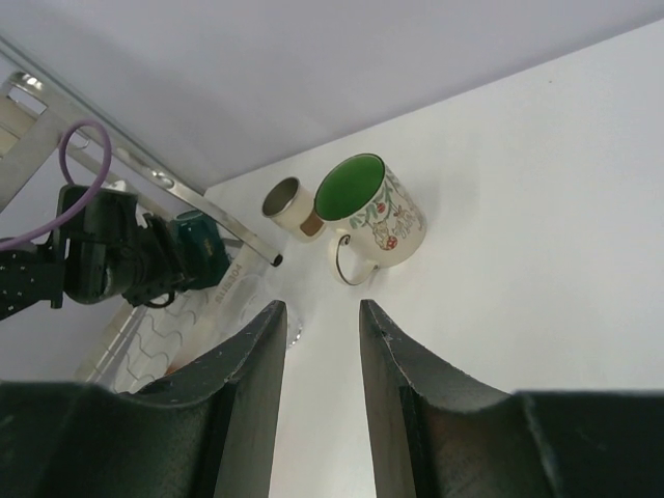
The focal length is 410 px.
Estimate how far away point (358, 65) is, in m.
0.650
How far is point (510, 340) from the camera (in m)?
0.379
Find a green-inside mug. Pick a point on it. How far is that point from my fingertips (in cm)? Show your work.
Where the fingertips would meet: at (321, 307), depth ≈ 14.9 cm
Green-inside mug: at (384, 223), depth ≈ 46.7 cm
Ahead = object depth - fingertip depth = 46.7 - 14.9 = 31.8 cm
Right of the fingertips ≈ 6.4 cm
Down from the fingertips ≈ -5.3 cm
Distance = √(ahead² + right² + down²) = √(31.8² + 6.4² + (-5.3)²) = 32.9 cm
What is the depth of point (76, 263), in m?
0.401
